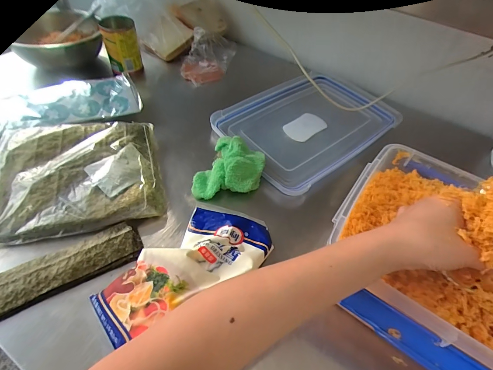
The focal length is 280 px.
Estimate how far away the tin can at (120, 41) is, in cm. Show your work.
Opposite edges: (114, 15), (128, 73)
Real size ≈ 13.6 cm
Apparent size = √((128 − 114)² + (73 − 15)²) = 60 px
Distance = focal length × real size ÷ apparent size = 280 × 13.6 ÷ 60 = 63.5 cm
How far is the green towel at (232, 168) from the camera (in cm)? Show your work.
Opposite edges: (193, 176), (261, 176)
Real size ≈ 11.3 cm
Apparent size = 261 − 193 = 68 px
Distance = focal length × real size ÷ apparent size = 280 × 11.3 ÷ 68 = 46.5 cm
